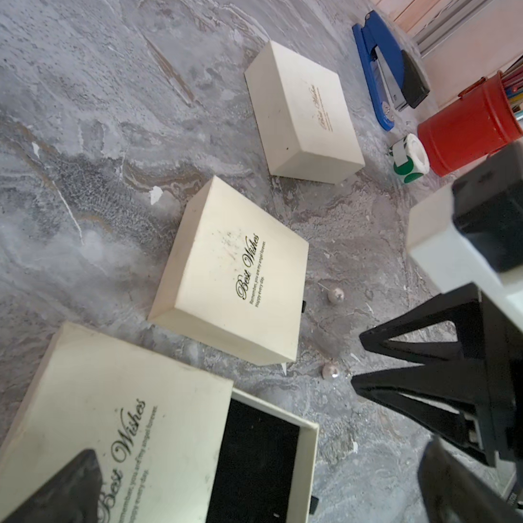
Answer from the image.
1. What move in the plane perpendicular to the gripper's axis makes the tool tip face the drawer-style jewelry box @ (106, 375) head-on? Roughly is fine. Spell it out.
left six centimetres and up zero centimetres
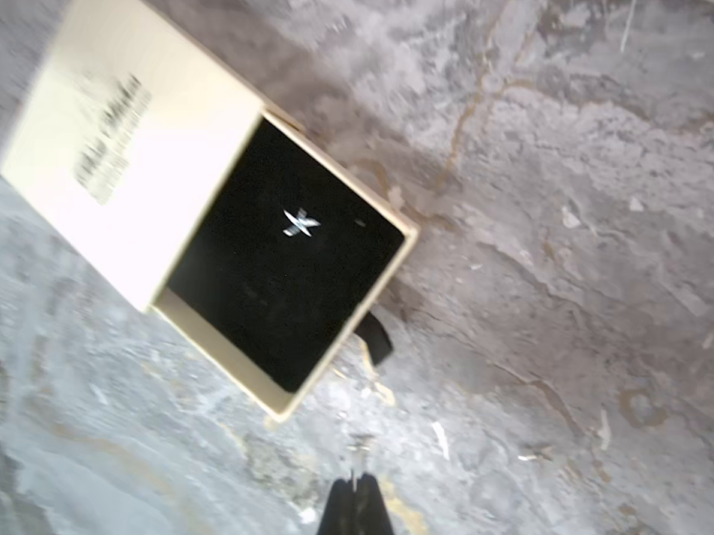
2. What move in the plane perpendicular to the gripper's axis makes the tool tip face the drawer-style jewelry box @ (135, 123) head-on? Roughly is fine. Spell it out.
left seven centimetres and up seven centimetres
